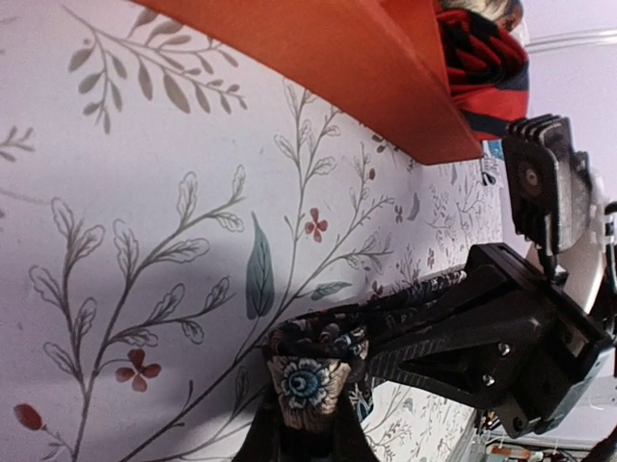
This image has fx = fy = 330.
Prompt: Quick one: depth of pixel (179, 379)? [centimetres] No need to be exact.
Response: 8cm

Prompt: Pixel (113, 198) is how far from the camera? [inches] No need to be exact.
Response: 3in

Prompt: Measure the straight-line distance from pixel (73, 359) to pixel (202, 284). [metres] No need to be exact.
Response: 0.04m

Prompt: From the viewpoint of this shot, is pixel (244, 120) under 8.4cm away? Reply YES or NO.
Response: NO

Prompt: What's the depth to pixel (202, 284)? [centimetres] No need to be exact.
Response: 9cm

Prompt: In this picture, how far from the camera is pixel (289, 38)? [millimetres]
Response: 98mm

